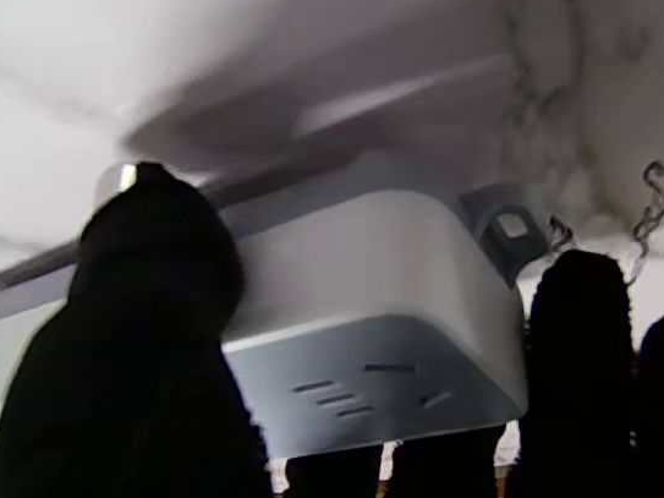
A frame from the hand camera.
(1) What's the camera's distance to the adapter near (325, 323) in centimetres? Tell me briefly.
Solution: Roughly 9.6 cm from the viewpoint.
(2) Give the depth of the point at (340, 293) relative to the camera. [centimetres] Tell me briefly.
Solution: The depth is 9.7 cm.
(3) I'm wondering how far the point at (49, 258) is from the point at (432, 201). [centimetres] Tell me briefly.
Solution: I get 8.1 cm.
